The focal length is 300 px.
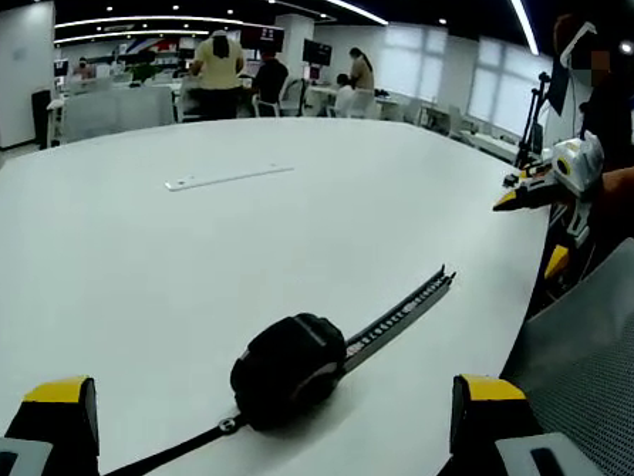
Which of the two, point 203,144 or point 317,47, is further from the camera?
point 317,47

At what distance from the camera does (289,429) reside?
20.6 cm

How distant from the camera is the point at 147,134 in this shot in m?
0.87

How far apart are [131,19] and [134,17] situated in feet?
0.24

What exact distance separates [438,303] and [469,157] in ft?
4.25

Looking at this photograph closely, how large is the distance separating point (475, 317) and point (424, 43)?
658.0 centimetres

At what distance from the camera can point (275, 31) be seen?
3.58 metres

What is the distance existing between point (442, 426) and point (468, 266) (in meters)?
0.30

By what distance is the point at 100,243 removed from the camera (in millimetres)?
352

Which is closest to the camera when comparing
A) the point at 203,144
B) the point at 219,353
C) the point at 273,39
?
the point at 219,353

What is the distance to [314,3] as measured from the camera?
4.99 m

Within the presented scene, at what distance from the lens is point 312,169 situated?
2.431 feet

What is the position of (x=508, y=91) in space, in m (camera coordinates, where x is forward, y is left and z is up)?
(4.275, -3.591, 2.649)

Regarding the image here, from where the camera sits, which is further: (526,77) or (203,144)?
(526,77)

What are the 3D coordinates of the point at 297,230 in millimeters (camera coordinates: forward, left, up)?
(470, 30, 11)

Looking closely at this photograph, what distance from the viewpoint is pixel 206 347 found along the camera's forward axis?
0.26m

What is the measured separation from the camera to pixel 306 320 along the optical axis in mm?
201

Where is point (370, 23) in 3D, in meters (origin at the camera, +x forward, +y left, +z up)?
(5.570, -1.327, 4.878)

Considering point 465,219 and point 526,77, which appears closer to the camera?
point 465,219

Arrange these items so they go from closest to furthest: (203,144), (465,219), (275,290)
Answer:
(275,290), (465,219), (203,144)

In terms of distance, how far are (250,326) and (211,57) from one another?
3.07 m

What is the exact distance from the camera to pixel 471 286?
415 mm

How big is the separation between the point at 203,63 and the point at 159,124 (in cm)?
203.6
